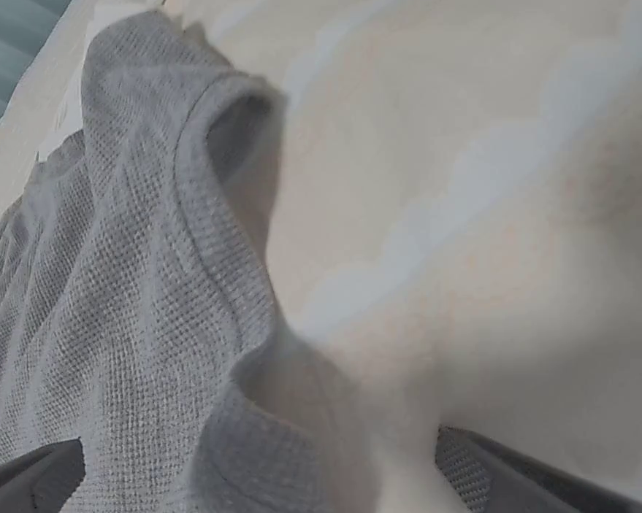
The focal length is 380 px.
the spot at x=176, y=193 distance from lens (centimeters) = 13
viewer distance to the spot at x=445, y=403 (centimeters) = 8
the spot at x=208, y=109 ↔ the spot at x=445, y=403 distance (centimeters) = 12
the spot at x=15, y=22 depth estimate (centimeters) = 91
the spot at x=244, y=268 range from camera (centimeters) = 12
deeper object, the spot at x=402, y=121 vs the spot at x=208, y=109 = spot at x=208, y=109
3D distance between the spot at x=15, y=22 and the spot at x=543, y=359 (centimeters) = 161
